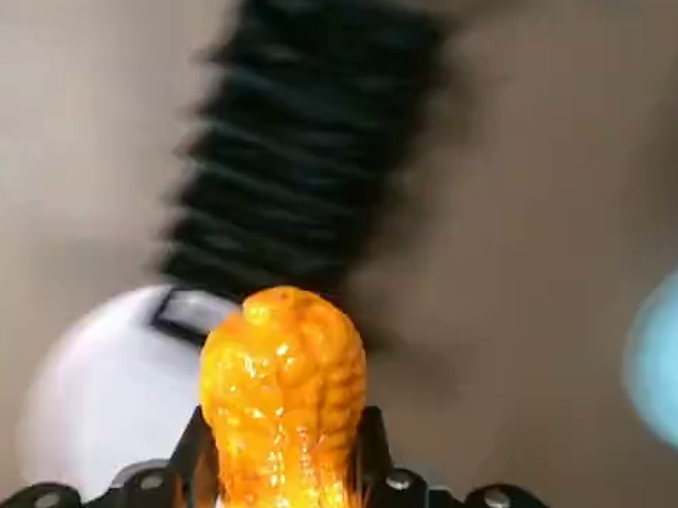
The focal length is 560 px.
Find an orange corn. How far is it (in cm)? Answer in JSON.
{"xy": [282, 363], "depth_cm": 12.2}
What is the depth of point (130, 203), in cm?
40.4
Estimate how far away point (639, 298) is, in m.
0.379
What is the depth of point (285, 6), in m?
0.320
